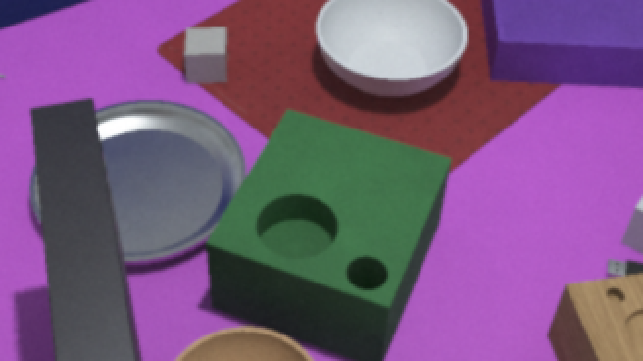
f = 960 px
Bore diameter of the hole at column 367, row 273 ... 2.5 cm
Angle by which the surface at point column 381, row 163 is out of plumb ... 90°
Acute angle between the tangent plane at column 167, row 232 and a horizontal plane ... 0°
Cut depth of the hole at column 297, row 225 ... 2.6 cm
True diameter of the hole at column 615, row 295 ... 1.1 cm
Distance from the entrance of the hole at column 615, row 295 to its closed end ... 0.8 cm
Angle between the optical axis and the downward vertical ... 42°
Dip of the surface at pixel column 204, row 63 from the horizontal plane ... 88°
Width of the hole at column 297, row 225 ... 5.2 cm
